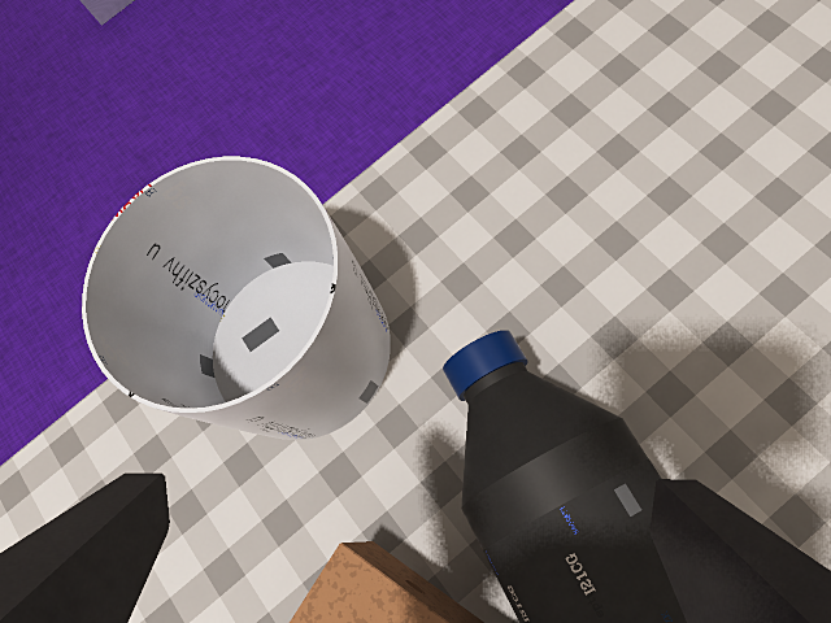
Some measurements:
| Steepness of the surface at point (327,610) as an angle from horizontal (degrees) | 0 |
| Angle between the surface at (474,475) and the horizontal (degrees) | 59 |
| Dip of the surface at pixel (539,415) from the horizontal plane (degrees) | 35 |
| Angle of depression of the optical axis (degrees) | 69 |
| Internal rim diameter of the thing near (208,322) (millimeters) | 87 |
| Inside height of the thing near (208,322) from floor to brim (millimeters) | 86 |
